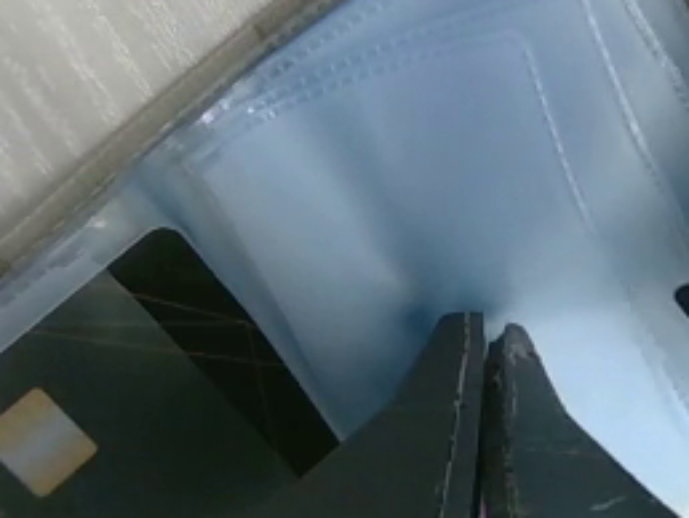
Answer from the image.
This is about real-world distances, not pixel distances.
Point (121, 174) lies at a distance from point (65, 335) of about 2 centimetres.
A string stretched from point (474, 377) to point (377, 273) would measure 3 centimetres.
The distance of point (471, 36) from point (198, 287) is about 5 centimetres.
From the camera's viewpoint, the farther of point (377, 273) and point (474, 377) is point (377, 273).
